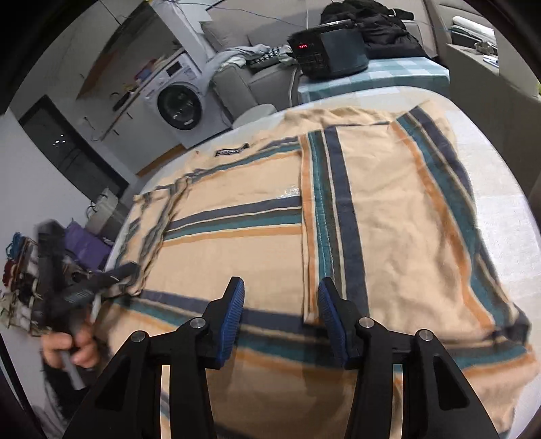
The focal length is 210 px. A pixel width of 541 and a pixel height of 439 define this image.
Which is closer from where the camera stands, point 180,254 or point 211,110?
point 180,254

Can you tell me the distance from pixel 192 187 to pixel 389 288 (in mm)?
294

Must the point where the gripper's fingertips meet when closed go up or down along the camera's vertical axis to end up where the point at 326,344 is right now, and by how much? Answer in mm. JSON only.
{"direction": "down", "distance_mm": 36}

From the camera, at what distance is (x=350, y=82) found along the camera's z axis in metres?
0.515

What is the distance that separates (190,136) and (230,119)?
1.631 ft

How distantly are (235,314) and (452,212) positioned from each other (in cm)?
16.2

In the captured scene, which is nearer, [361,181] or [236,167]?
[361,181]

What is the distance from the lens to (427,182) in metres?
0.136

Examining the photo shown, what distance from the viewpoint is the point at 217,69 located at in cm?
104.2

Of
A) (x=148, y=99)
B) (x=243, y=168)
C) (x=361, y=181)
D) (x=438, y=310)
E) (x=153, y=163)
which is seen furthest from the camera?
(x=153, y=163)

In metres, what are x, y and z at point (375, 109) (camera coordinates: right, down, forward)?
(0.129, -0.163, 0.218)

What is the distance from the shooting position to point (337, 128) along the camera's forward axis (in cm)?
22.3

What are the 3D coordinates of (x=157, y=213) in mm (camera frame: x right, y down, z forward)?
(-208, -32, 310)

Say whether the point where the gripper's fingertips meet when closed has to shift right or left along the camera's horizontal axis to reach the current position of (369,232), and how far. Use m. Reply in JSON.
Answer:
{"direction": "right", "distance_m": 0.066}

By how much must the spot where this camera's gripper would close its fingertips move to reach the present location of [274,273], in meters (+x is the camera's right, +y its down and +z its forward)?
(-0.004, -0.004, 0.033)

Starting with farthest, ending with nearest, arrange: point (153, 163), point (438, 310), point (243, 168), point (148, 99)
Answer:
point (153, 163) → point (148, 99) → point (243, 168) → point (438, 310)

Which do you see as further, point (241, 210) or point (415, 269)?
point (241, 210)

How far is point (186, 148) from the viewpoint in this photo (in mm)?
1843

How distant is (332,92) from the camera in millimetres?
551

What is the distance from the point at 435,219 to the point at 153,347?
182 mm

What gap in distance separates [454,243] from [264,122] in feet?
1.050

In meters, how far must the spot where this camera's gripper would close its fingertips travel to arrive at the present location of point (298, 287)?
0.023

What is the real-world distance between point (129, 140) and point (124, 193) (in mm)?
791

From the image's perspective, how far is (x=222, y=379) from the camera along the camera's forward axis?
128 mm

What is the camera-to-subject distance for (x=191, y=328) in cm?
7.1

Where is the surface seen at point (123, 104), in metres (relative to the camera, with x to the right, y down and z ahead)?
(-1.691, -1.392, 1.444)

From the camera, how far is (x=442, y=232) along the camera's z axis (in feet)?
0.367
